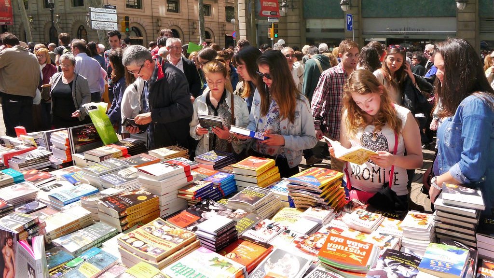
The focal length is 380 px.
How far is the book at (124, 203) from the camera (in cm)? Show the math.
Endpoints: (98, 211), (158, 197)
True span ≈ 38.4 cm
Span in the image = √((158 − 98)² + (211 − 197)²) = 62 px
Depth = focal length × true span ÷ span in the image = 380 × 38.4 ÷ 62 = 235.4 cm
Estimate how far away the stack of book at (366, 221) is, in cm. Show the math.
Endpoints: (345, 215), (379, 225)
True span ≈ 19.4 cm
Span in the image = √((379 − 345)² + (225 − 215)²) = 35 px
Depth = focal length × true span ÷ span in the image = 380 × 19.4 ÷ 35 = 210.6 cm
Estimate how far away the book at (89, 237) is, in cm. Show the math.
Endpoints: (60, 249), (114, 227)
True span ≈ 33.7 cm
Span in the image = √((114 − 60)² + (249 − 227)²) = 58 px
Depth = focal length × true span ÷ span in the image = 380 × 33.7 ÷ 58 = 220.8 cm
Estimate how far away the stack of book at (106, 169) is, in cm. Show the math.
Endpoints: (84, 180), (129, 164)
True span ≈ 36.9 cm
Span in the image = √((129 − 84)² + (180 − 164)²) = 48 px
Depth = focal length × true span ÷ span in the image = 380 × 36.9 ÷ 48 = 292.1 cm
